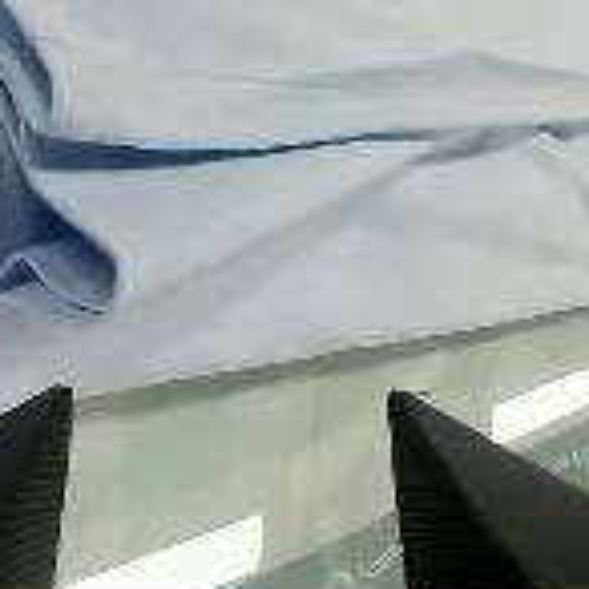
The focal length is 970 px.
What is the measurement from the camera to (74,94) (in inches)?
8.71

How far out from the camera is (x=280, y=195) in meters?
0.28

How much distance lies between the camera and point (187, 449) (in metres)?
0.27

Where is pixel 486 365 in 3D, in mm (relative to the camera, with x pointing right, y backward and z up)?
(77, -396, -28)

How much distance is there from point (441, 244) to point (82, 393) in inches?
6.29

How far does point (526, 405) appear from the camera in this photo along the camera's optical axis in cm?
43.1

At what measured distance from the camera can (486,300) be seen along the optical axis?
38.5cm

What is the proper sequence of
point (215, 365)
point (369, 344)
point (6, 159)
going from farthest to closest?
point (369, 344), point (215, 365), point (6, 159)

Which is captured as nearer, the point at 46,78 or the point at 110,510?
the point at 46,78

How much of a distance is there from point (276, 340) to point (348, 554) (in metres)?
0.10

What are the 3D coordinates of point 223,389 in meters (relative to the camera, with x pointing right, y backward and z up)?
(-0.020, -0.280, -0.027)

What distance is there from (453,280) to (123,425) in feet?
0.52

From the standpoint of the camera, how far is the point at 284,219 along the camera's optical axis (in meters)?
0.28

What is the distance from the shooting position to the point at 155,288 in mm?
252

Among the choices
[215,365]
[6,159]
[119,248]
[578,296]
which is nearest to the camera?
[6,159]

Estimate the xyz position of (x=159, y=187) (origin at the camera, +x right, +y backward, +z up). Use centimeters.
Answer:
(-3.5, -24.6, 2.7)

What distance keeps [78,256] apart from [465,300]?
185 mm

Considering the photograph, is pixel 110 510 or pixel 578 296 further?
pixel 578 296

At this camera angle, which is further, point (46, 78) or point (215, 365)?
point (215, 365)

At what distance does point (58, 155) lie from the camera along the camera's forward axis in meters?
0.22

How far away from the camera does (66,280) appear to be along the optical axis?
22.9cm

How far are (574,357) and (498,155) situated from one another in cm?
13.2

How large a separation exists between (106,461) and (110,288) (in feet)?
0.15
